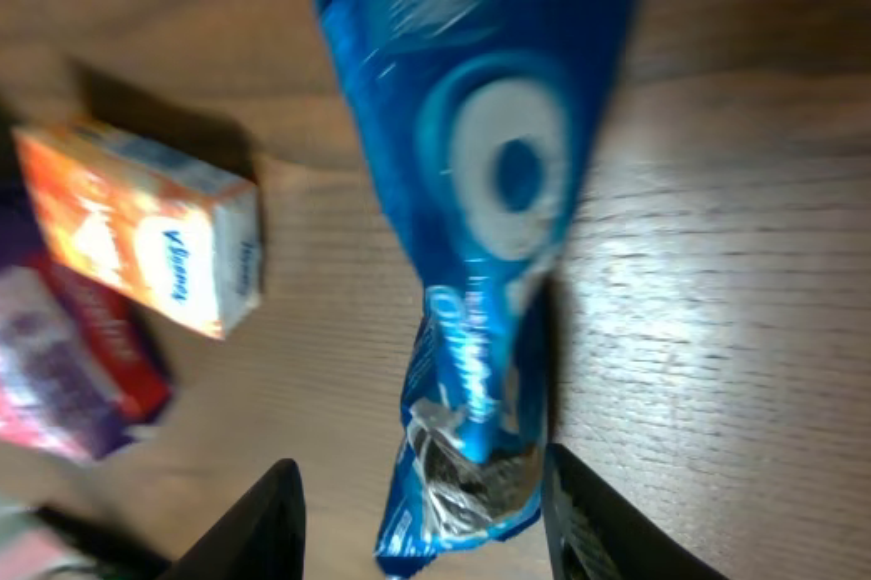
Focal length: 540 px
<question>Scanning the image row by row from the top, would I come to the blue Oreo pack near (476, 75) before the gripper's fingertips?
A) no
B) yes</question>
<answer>B</answer>
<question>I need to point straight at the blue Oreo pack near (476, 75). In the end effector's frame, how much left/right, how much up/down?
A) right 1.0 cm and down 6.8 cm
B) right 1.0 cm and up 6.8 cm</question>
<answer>B</answer>
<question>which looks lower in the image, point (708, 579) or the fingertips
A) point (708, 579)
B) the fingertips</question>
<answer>A</answer>
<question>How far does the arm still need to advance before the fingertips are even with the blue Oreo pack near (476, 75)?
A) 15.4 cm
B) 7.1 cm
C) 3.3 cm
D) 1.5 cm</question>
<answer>D</answer>
